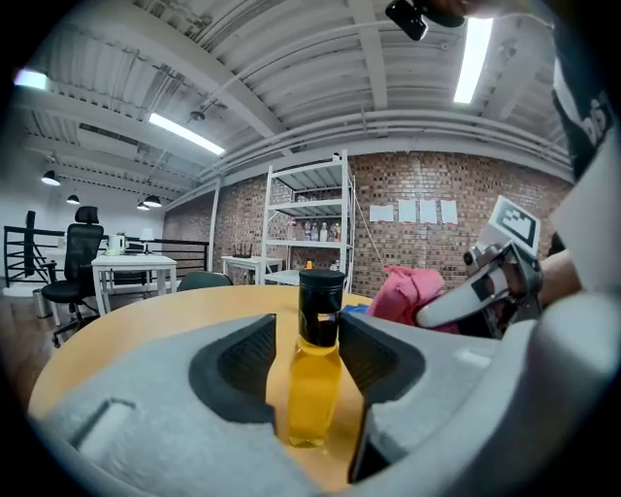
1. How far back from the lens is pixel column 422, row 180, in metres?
Looks like 1.54 m.
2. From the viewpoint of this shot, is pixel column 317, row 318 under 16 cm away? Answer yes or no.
Yes.
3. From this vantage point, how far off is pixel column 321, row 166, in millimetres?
I'd say 1469 mm.
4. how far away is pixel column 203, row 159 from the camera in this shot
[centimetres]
The camera is 247 cm from pixel column 203, row 159.
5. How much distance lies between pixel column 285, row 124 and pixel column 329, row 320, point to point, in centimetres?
That's roughly 286 cm.
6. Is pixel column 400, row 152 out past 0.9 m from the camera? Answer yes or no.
Yes.
